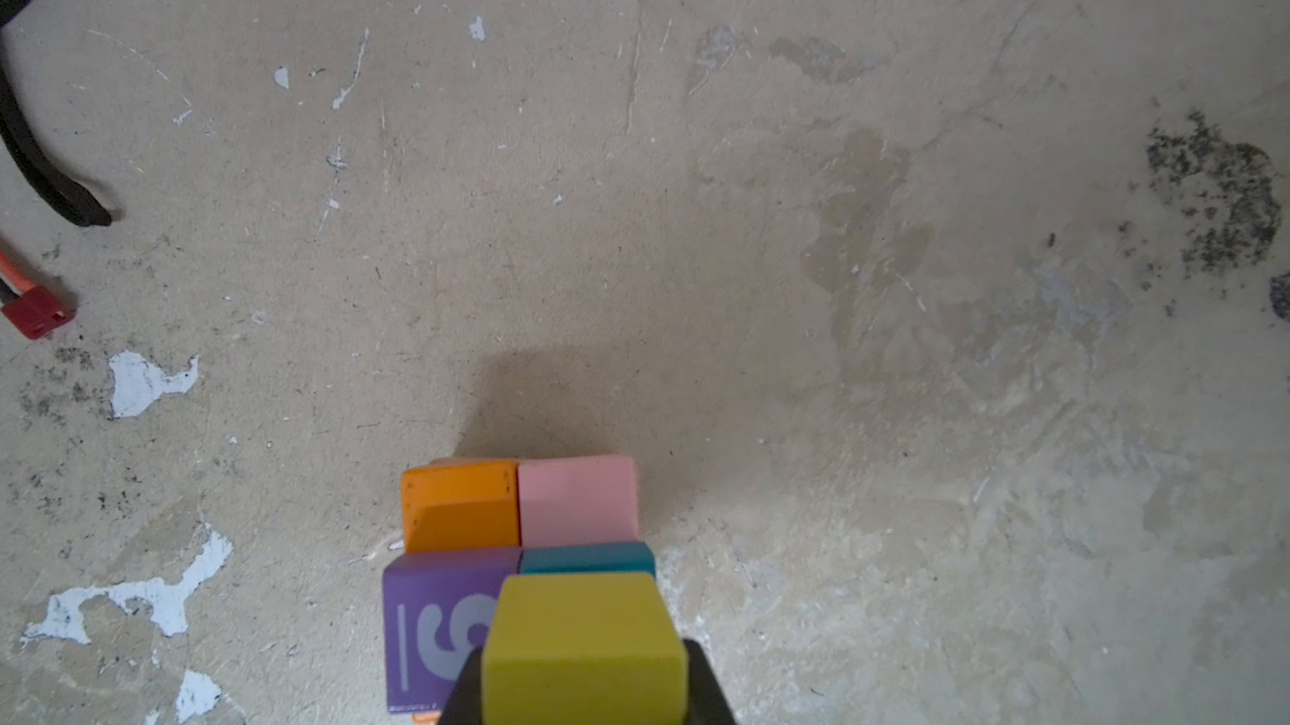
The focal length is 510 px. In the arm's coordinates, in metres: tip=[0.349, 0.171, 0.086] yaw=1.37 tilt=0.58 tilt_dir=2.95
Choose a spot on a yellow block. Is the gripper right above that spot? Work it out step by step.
Yellow block: pixel (583, 714)
Spot straight below the gripper: (566, 680)
Gap right in the image ≈ 0.003 m
Gap up in the image ≈ 0.007 m (measured in the arm's xy plane; from this camera angle, the point appears below the landing spot)
Image right, in the arm's axes = (cos(yaw), sin(yaw)) = (cos(1.37), sin(1.37)) = (0.199, 0.980)
Image up, in the arm's axes = (-sin(yaw), cos(yaw)) = (-0.980, 0.199)
Move = gap right · image right + gap up · image up = 0.003 · (0.199, 0.980) + 0.007 · (-0.980, 0.199) = (-0.006, 0.004) m
New position = tip + move = (0.349, 0.171) + (-0.006, 0.004) = (0.343, 0.175) m
Distance to move = √((-0.006)² + 0.004²) = 0.007 m
Lined up (within 0.02 m)? 0.007 < 0.02, so yes
